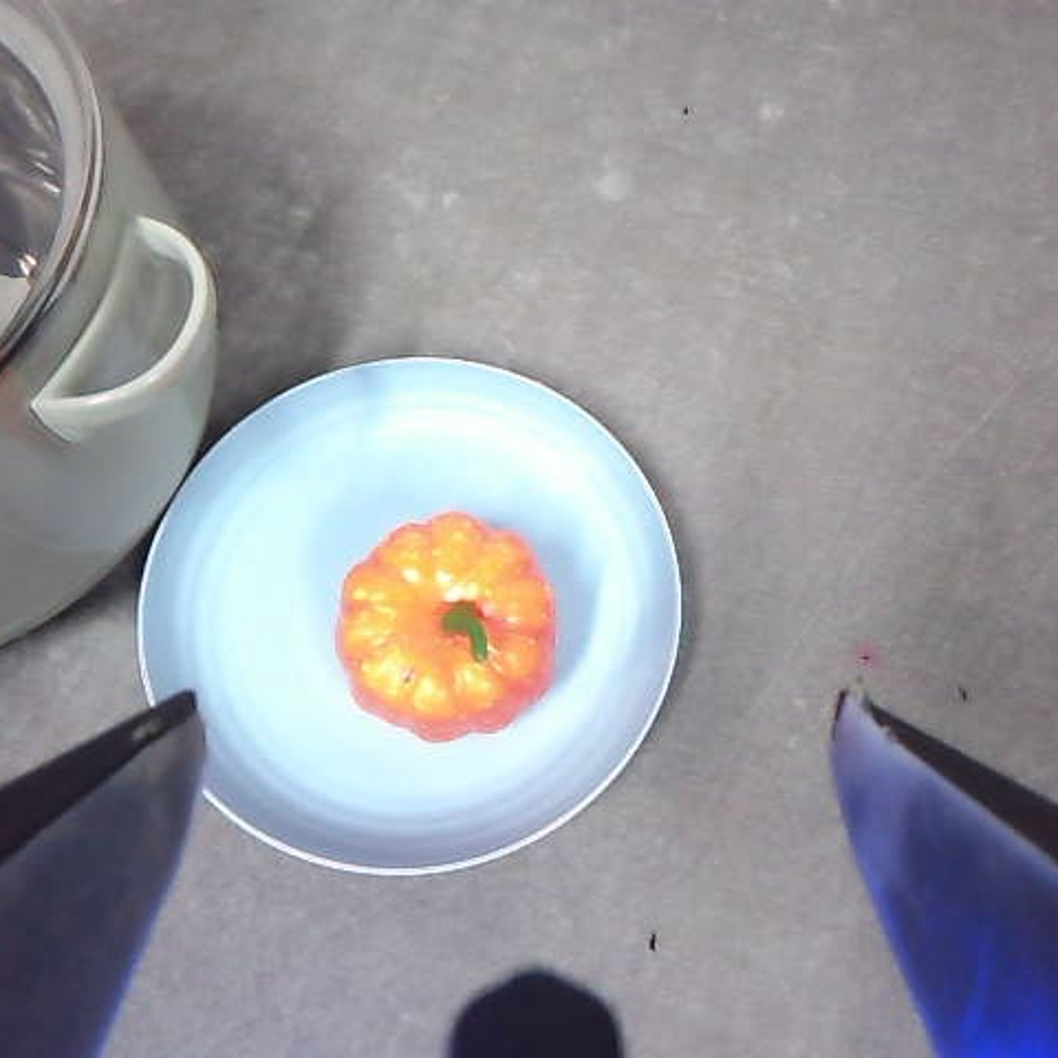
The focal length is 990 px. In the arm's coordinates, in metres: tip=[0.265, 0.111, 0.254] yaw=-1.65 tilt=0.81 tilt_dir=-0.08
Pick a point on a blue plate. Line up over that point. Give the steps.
Blue plate: at (250, 618)
Where the gripper would land: (506, 889)
Error right in the image ≈ -0.102 m
Error up in the image ≈ 0.097 m
Image right, in the arm's axes = (cos(yaw), sin(yaw)) = (cos(-1.65), sin(-1.65)) = (-0.079, -0.997)
Image up, in the arm's axes = (-sin(yaw), cos(yaw)) = (0.997, -0.079)
Move = error right · image right + error up · image up = -0.102 · (-0.079, -0.997) + 0.097 · (0.997, -0.079) = (0.105, 0.094) m
New position = tip + move = (0.265, 0.111) + (0.105, 0.094) = (0.370, 0.205) m
Length of the move = √(0.105² + 0.094²) = 0.141 m
Lined up to begin with (within 0.02 m)? 0.141 ≥ 0.02, so no
